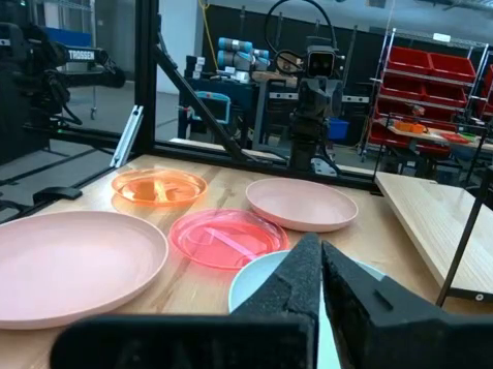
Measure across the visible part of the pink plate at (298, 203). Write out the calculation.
True size ≈ 18.6 cm
Opposite edges: (246, 194), (356, 216)
Size in pixels = √((356 - 246)² + (216 - 194)²) = 112 px
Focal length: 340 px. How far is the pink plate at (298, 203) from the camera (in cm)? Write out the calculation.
Depth = focal length × true size / size in pixels = 340 × 18.6 / 112 = 56.5 cm
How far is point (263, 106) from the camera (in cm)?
269.1
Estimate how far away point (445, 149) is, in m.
2.948
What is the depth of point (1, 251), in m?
0.344
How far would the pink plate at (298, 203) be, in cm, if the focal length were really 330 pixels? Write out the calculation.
Depth = focal length × true size / size in pixels = 330 × 18.6 / 112 = 54.8 cm
